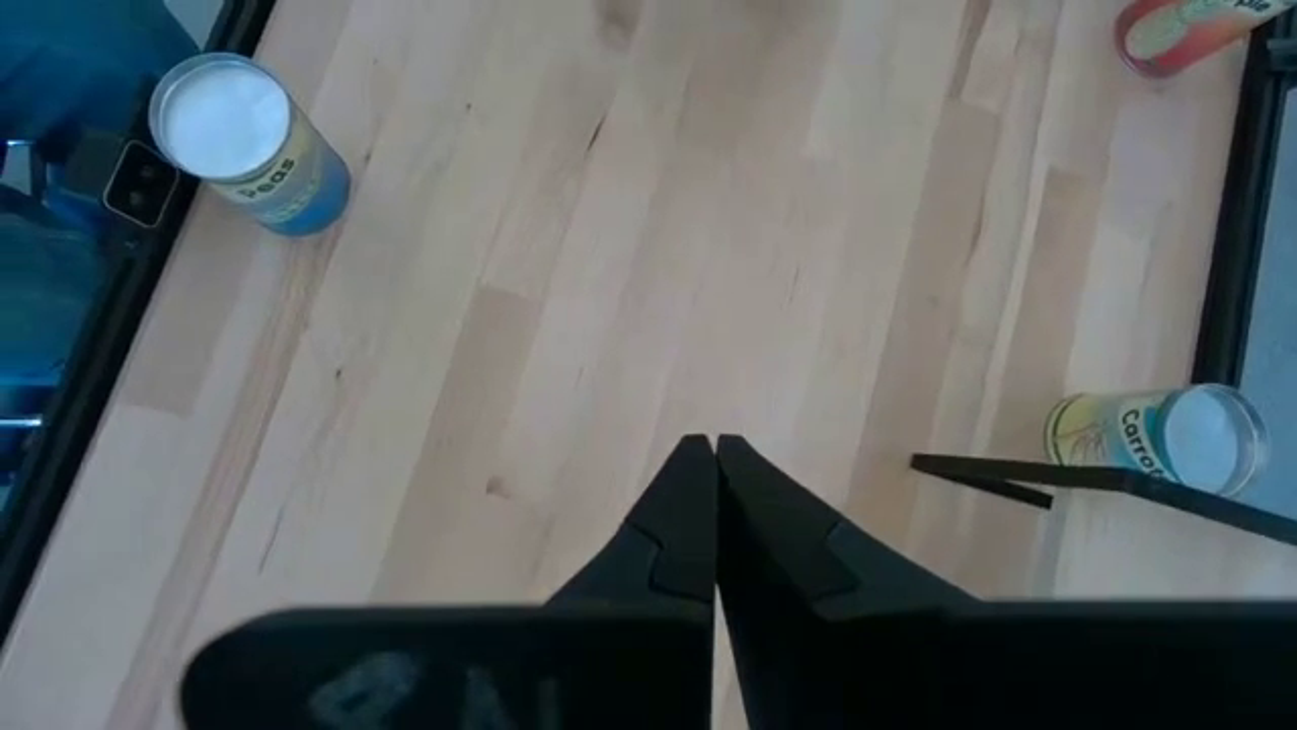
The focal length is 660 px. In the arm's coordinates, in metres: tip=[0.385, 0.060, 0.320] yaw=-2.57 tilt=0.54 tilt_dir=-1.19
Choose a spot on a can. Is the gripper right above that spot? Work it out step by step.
Can: pixel (236, 134)
Going straight down, the gripper lands at: (610, 475)
Error right in the picture ~ -0.203 m
Error up in the picture ~ 0.174 m
Picture right, in the arm's axes = (cos(yaw), sin(yaw)) = (cos(-2.57), sin(-2.57)) = (-0.841, -0.541)
Picture up, in the arm's axes = (-sin(yaw), cos(yaw)) = (0.541, -0.841)
Move = error right * picture right + error up * picture up = -0.203 * (-0.841, -0.541) + 0.174 * (0.541, -0.841) = (0.265, -0.037) m
Goal = tip + move = (0.385, 0.060) + (0.265, -0.037) = (0.650, 0.023) m
Distance to move = sqrt(0.265**2 + (-0.037)**2) = 0.268 m
Lined up (within 0.02 m)? 0.268 >= 0.02, so no
